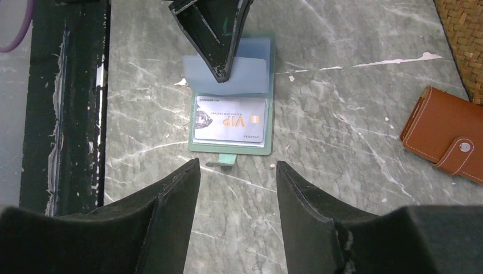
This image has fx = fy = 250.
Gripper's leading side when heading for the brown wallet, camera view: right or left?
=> right
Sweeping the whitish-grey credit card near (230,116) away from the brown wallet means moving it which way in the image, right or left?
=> left
